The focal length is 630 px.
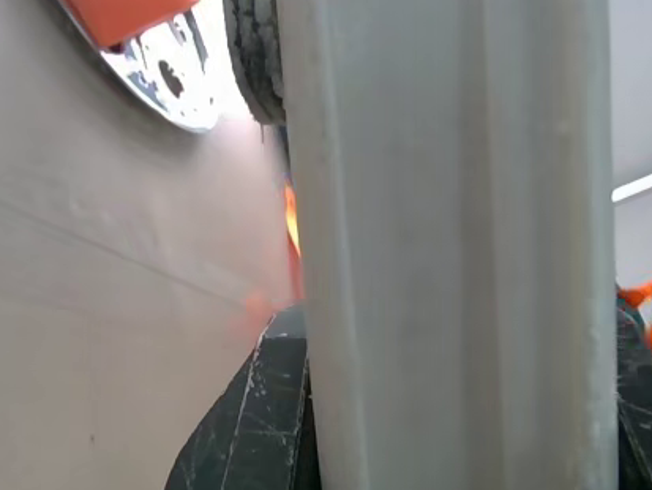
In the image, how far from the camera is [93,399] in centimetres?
25.7

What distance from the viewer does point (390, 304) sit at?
2.30 inches

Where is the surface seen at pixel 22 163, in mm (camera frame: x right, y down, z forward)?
(-131, -35, 281)

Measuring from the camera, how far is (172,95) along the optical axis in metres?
0.45

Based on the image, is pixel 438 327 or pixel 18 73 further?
pixel 18 73

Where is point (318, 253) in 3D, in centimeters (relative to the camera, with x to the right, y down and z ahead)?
(-0.1, 0.1, 6.1)

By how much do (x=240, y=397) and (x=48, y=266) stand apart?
0.23m

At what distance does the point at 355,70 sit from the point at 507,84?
0.046 feet

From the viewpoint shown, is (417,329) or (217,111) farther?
(217,111)

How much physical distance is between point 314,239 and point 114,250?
0.28 m

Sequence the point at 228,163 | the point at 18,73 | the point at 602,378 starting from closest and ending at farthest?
the point at 602,378 < the point at 18,73 < the point at 228,163

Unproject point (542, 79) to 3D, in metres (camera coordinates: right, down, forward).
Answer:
(0.020, -0.015, 0.056)

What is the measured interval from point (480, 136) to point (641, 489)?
0.04m

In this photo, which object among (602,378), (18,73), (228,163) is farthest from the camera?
(228,163)

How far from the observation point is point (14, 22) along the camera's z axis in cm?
31.9

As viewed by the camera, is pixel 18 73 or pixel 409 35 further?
pixel 18 73

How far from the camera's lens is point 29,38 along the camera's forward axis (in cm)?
32.5

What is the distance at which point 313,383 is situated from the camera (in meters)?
0.06

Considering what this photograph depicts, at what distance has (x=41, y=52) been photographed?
0.33m

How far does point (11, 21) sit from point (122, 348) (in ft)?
0.56

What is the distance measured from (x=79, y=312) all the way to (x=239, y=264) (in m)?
0.19

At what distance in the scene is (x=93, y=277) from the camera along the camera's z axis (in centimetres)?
29.3

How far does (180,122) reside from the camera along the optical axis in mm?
446
